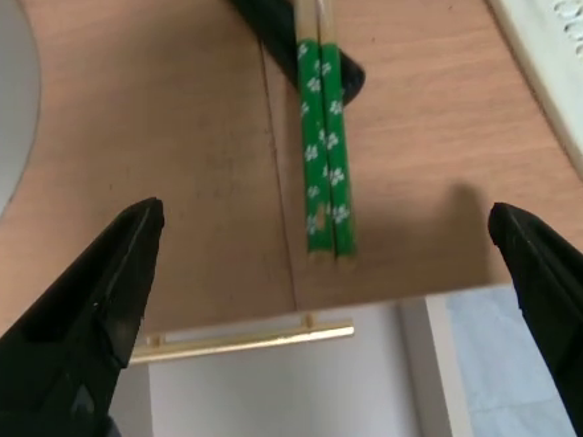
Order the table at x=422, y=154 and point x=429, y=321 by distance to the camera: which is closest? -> The table at x=422, y=154
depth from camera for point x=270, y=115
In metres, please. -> 0.173 m
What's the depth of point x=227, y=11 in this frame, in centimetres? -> 18.0 cm
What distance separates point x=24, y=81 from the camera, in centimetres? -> 16.2 cm
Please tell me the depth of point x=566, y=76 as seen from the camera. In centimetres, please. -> 16.2 cm
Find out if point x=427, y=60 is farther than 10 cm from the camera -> Yes
